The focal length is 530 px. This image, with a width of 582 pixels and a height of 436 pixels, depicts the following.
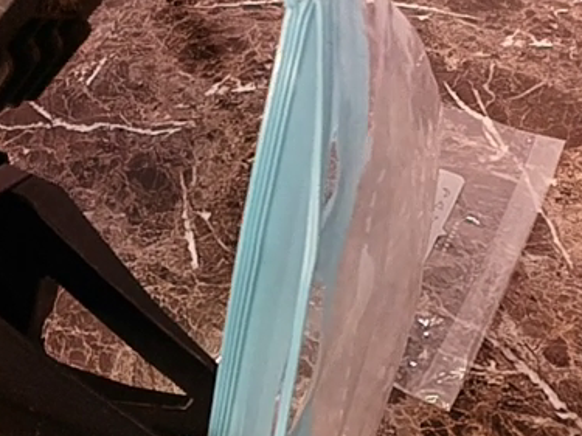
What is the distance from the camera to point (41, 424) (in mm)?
74

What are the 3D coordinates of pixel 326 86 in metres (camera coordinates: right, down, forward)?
(0.005, -0.019, 0.075)

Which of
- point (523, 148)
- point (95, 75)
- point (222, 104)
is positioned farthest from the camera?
point (95, 75)

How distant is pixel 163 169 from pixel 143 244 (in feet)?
0.217

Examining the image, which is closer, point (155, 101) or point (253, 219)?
point (253, 219)

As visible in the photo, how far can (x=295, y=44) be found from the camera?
0.241ft

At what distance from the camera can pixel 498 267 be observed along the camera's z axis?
303 mm

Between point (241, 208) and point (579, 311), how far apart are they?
0.754 ft

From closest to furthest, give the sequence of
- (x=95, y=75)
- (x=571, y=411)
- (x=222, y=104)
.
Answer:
(x=571, y=411) < (x=222, y=104) < (x=95, y=75)

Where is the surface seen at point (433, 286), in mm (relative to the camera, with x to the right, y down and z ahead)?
(85, 40, 306)

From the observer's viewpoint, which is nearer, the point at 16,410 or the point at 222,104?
the point at 16,410

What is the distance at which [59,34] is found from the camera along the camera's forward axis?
84mm

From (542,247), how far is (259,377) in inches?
10.65

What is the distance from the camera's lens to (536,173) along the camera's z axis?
32.8 centimetres

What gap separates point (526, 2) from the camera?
0.422m

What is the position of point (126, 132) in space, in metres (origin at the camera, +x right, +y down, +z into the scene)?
(-0.140, -0.074, 0.437)

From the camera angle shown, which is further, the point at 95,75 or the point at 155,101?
the point at 95,75

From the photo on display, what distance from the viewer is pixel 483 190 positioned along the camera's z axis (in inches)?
13.12

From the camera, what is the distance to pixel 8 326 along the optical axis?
0.079 meters

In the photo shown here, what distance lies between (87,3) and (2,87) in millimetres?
21

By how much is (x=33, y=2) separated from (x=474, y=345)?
0.276 metres

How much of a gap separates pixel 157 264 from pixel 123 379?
0.271 feet

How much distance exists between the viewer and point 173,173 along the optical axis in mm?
400
